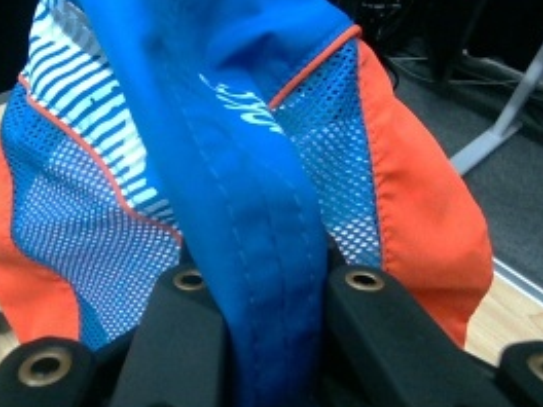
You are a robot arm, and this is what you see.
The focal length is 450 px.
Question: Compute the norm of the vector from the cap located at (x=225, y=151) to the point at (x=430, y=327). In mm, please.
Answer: 41 millimeters

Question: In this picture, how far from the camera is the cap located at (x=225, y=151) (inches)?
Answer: 3 inches

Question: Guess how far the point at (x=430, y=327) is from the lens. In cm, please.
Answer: 7 centimeters

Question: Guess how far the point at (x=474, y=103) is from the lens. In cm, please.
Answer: 194 centimeters

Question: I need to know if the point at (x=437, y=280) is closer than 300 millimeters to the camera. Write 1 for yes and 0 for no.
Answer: 1

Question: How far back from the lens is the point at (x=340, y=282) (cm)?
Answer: 8 centimeters

